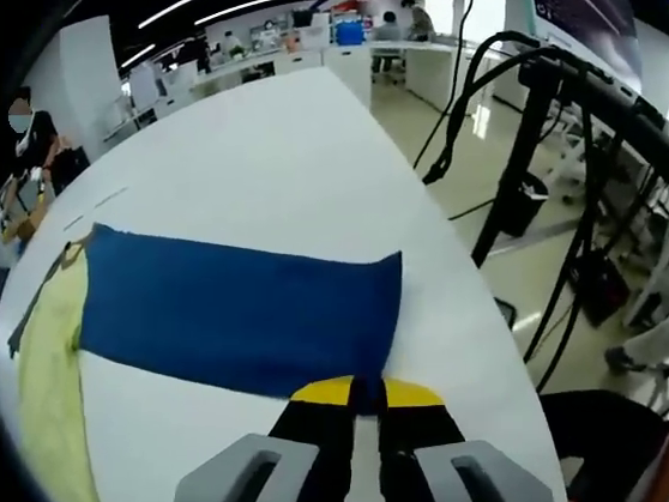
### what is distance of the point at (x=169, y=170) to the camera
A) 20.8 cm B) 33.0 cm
B) 33.0 cm

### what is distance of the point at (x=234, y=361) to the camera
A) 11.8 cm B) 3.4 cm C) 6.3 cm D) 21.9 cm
A) 11.8 cm

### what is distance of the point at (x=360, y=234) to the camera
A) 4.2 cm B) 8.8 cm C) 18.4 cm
C) 18.4 cm

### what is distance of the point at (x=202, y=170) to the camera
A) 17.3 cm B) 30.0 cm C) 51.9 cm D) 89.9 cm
B) 30.0 cm

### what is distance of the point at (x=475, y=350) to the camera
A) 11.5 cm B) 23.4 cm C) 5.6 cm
A) 11.5 cm

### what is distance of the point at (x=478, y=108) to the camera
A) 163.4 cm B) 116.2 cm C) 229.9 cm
C) 229.9 cm

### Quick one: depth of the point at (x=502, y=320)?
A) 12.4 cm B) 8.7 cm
A) 12.4 cm

